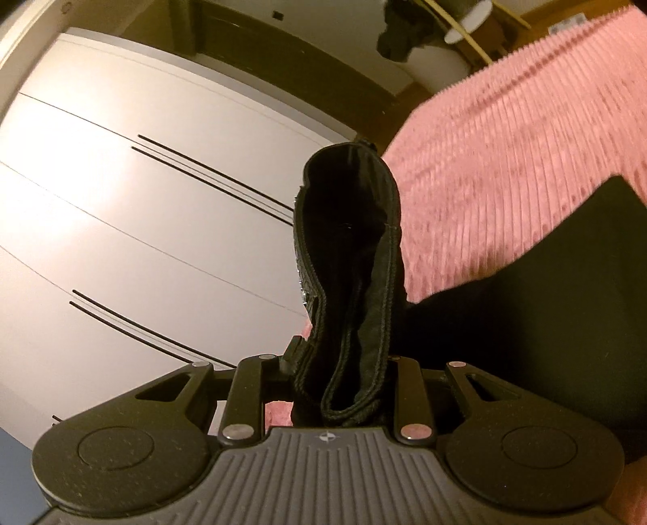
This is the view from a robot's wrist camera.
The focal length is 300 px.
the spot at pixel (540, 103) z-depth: 271 mm
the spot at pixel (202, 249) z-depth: 1280 mm
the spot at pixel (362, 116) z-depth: 2374 mm
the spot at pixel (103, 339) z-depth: 1117 mm
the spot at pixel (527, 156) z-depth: 280 mm
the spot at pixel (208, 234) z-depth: 1284 mm
